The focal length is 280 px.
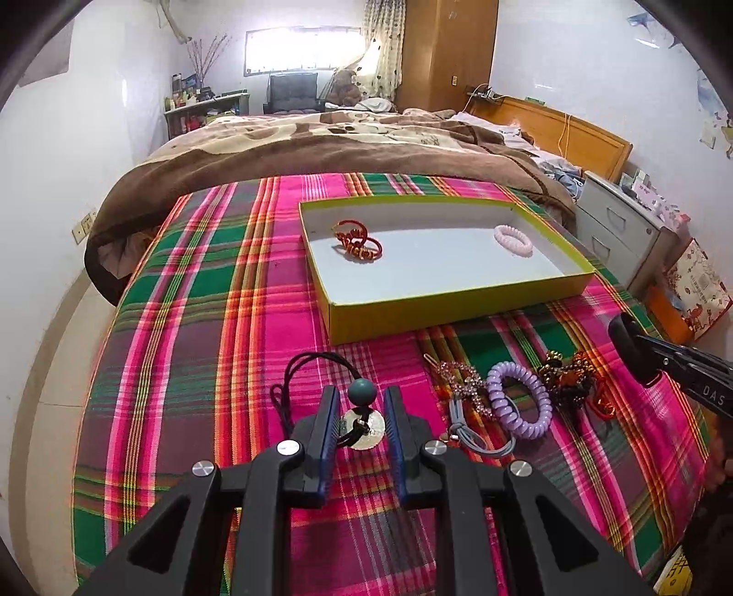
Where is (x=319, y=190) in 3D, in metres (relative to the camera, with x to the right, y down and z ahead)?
(-0.059, -0.175, 0.349)

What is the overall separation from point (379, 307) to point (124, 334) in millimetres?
195

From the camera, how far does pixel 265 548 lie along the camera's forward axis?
40mm

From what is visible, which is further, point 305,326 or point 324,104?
point 324,104

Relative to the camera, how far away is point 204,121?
1.74m

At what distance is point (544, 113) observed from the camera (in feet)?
3.70

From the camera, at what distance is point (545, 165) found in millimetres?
990

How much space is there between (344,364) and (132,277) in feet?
0.81

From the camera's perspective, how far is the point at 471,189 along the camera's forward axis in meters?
0.41

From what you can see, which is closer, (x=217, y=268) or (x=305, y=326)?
(x=305, y=326)

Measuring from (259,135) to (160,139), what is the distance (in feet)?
5.92

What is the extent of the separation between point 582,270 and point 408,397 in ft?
0.82

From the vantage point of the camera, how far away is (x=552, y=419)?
14.6 centimetres

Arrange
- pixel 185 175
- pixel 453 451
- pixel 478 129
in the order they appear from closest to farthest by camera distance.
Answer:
1. pixel 453 451
2. pixel 185 175
3. pixel 478 129

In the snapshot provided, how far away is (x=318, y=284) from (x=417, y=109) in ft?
5.83

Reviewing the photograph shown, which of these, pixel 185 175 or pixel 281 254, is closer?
pixel 281 254

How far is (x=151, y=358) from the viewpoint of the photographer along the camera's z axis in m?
0.15

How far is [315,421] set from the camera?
0.300ft

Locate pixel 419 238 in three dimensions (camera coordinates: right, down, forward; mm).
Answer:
(57, -83, 273)

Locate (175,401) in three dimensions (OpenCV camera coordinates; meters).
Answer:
(-0.112, 0.048, 0.136)

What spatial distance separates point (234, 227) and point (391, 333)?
0.701 feet

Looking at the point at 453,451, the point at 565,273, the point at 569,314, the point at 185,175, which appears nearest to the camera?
the point at 453,451

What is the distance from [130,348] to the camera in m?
0.15
